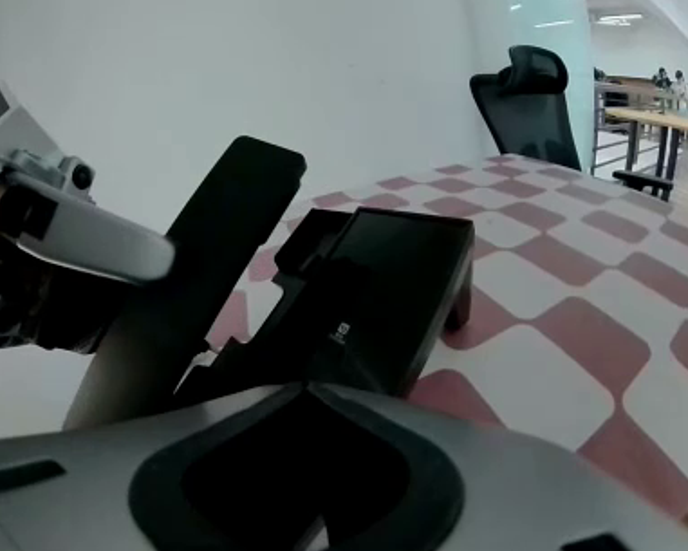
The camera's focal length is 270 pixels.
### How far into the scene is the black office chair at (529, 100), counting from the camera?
81.1cm

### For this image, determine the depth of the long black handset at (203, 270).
11.2cm

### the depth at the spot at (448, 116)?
109.0cm

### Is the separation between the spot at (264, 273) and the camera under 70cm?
yep

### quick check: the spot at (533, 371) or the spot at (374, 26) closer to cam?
the spot at (533, 371)

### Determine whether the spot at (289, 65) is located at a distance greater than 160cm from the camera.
nope

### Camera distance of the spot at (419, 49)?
90.2cm

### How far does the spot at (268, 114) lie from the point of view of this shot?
85.9cm

